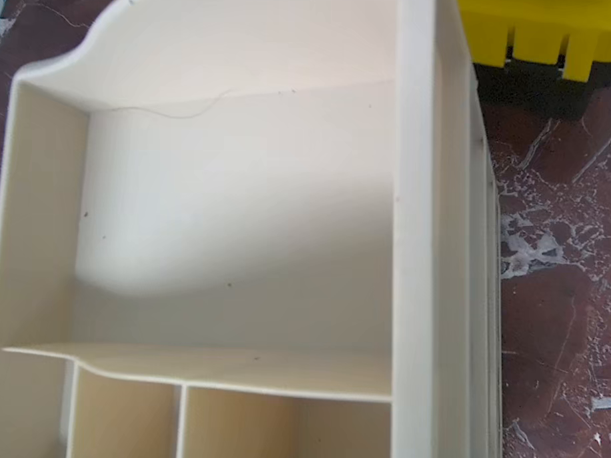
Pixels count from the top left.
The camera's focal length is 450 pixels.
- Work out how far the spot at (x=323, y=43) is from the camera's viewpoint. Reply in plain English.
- It's about 136 mm away.
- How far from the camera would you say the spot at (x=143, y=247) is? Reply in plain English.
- That's 188 mm.
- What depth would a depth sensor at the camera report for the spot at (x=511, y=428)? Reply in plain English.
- I'd say 313 mm.
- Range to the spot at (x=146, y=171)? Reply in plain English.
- 190 mm or so.
